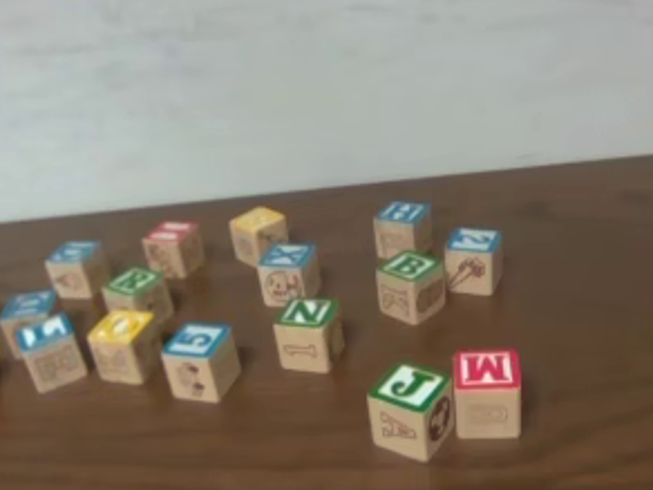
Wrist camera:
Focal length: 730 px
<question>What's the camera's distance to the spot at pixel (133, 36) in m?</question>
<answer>0.580 m</answer>
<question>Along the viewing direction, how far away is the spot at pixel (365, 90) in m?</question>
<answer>0.588 m</answer>
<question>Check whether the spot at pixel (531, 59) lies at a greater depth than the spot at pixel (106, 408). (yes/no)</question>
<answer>yes</answer>
